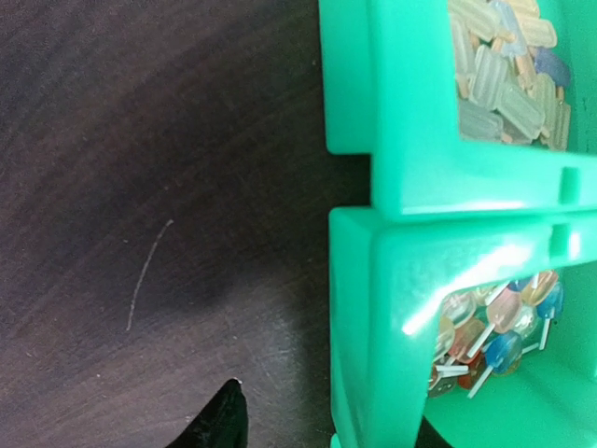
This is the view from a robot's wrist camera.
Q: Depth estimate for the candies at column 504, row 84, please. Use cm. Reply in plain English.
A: The candies at column 504, row 84 has a depth from the camera of 10.5 cm.
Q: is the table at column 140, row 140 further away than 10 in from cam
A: No.
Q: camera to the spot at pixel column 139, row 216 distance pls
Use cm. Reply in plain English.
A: From the viewpoint of this photo, the spot at pixel column 139, row 216 is 10.7 cm away.
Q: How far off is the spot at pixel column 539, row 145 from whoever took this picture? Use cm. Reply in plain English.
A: Measured from the camera, the spot at pixel column 539, row 145 is 11.7 cm away.
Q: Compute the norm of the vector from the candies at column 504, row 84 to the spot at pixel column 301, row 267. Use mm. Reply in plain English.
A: The estimated distance from the spot at pixel column 301, row 267 to the candies at column 504, row 84 is 116 mm.
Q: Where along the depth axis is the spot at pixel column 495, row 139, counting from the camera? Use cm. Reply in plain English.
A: The spot at pixel column 495, row 139 is at a depth of 11.4 cm.
